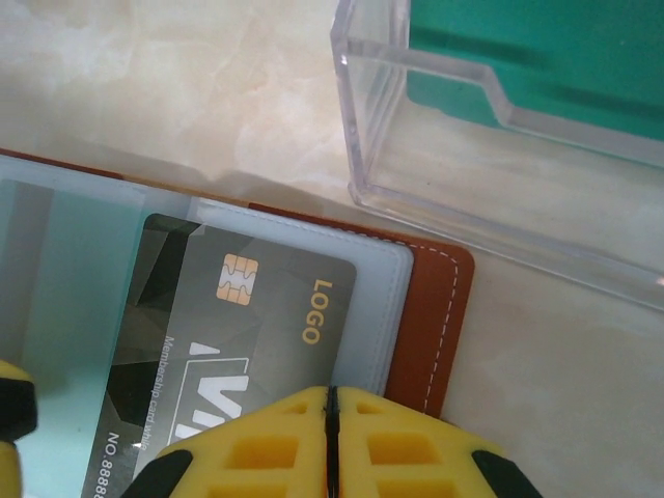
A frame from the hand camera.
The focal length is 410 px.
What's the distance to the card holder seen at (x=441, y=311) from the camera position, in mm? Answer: approx. 94 millimetres
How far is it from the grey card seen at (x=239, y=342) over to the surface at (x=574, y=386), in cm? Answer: approx. 7.7 centimetres
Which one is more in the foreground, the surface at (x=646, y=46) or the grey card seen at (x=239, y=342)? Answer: the surface at (x=646, y=46)
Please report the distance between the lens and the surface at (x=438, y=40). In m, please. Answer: approx. 0.076 metres
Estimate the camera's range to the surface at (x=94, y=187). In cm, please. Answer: approx. 10.8 centimetres
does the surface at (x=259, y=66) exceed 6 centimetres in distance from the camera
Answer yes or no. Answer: yes
